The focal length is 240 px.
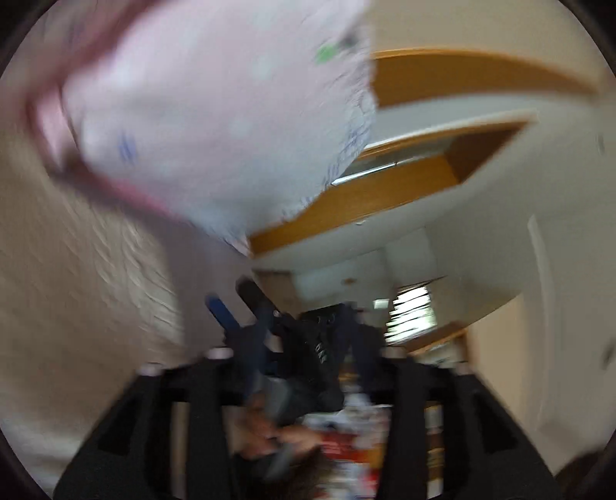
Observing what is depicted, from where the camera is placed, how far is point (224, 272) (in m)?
0.390

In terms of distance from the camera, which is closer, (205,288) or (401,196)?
(205,288)

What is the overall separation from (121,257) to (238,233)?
0.801ft

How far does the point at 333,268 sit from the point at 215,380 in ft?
12.456

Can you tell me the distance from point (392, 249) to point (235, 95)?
12.002 feet

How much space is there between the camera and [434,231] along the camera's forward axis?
2817mm

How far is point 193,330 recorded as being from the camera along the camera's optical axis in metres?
0.251

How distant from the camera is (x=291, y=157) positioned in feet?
0.864

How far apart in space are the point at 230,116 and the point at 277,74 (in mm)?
58

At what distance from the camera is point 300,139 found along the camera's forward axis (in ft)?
0.804

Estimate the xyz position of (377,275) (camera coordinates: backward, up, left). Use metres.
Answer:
(-3.627, -0.353, -1.167)

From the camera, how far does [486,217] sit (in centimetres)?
174.3

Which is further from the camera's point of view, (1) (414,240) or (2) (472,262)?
(1) (414,240)

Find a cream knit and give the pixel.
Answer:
(96,289)

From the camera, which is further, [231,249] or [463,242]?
[463,242]

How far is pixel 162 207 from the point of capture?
0.262 m

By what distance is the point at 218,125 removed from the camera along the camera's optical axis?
0.178 metres

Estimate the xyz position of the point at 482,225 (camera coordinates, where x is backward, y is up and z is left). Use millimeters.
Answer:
(-1833, 266, -1763)
